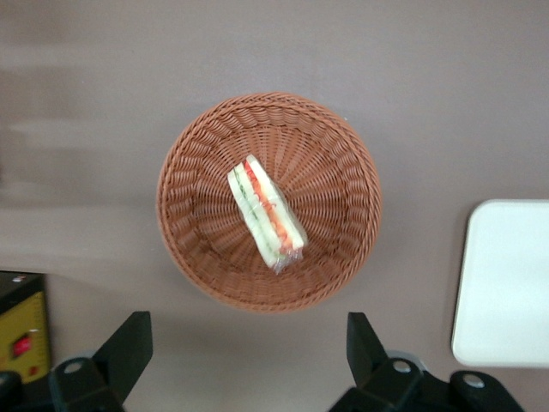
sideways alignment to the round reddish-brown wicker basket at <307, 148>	Right: 2.2 in
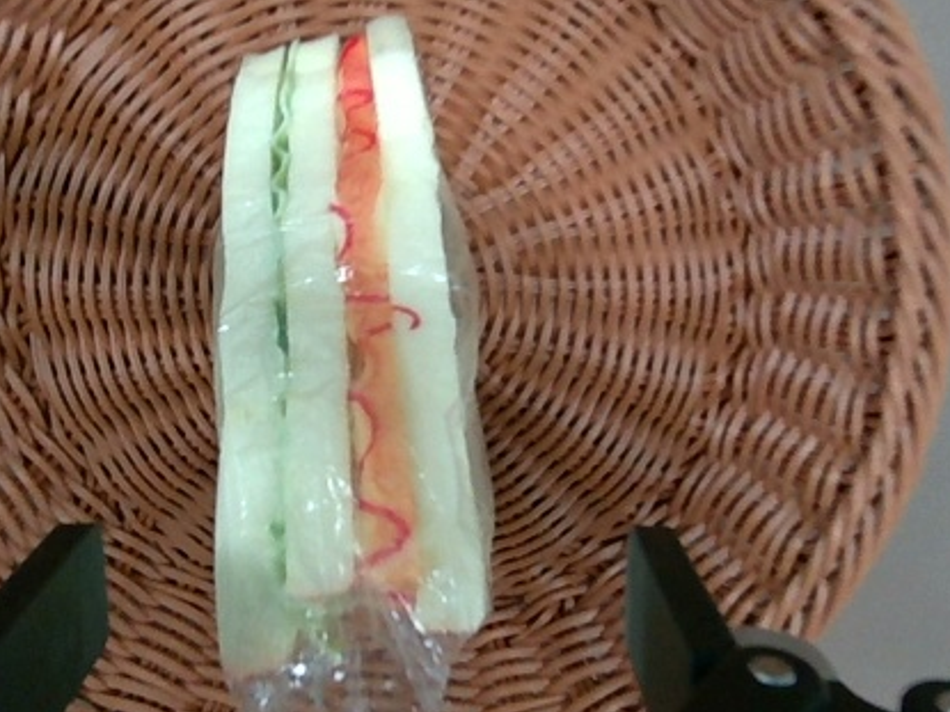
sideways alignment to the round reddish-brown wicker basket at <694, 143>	Right: 3.4 in
